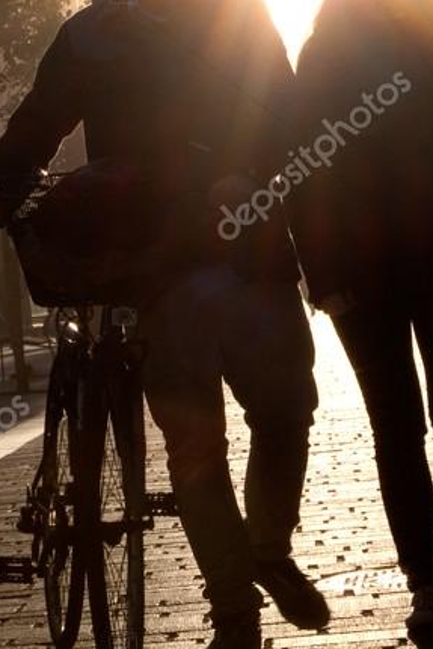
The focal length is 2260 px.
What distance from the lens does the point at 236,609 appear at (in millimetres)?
5660

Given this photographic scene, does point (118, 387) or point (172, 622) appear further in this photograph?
point (172, 622)

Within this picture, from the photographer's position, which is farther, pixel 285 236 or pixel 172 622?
pixel 172 622

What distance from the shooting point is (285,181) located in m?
5.81

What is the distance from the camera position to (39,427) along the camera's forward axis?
17021 millimetres

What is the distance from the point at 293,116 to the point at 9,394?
18.1m

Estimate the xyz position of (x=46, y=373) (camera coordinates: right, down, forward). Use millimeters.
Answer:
(-2253, 647, 29954)

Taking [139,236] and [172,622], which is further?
[172,622]

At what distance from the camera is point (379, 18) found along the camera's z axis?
6138mm

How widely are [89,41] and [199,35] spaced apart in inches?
11.0

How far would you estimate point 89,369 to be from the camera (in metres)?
5.79

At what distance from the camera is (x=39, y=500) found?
6.11 m

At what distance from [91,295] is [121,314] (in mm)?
238

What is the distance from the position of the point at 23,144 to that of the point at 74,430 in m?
0.75

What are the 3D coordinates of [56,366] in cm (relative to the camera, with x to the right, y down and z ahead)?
(-43, 11, 611)

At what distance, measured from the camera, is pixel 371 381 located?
6.16 m

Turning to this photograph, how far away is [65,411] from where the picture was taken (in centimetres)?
598

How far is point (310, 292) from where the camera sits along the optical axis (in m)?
6.33

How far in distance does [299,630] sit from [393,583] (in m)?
0.88

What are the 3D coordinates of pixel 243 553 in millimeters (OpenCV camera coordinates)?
(68, 570, 5674)

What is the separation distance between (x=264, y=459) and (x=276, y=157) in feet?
2.62
